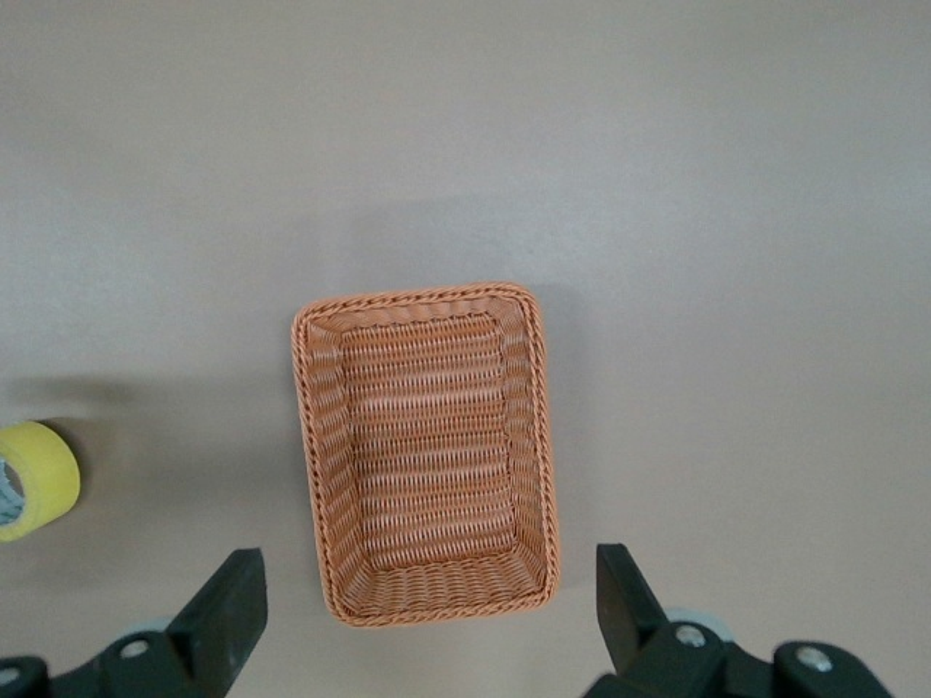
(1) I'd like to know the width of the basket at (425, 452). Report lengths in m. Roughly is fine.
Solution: 0.24
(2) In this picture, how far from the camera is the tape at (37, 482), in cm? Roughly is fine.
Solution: 55
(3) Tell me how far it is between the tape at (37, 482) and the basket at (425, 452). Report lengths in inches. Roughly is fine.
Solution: 15
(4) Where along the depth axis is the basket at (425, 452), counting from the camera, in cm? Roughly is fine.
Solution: 62
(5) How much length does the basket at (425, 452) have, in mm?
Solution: 338
